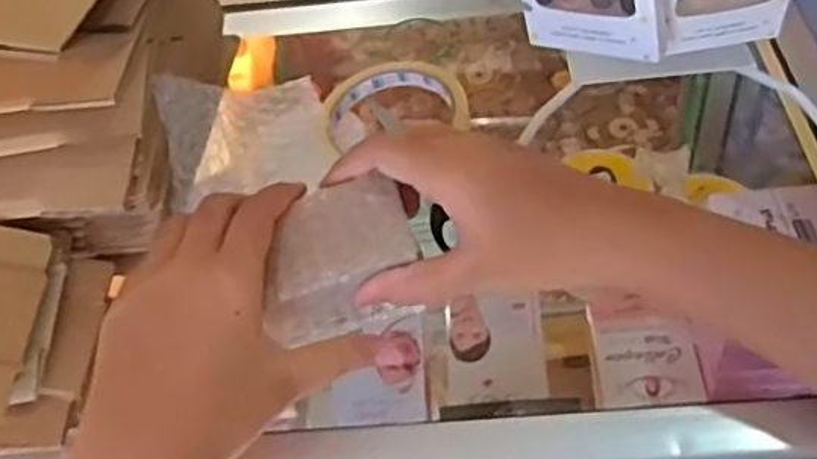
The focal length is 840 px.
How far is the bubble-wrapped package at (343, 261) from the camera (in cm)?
41.9
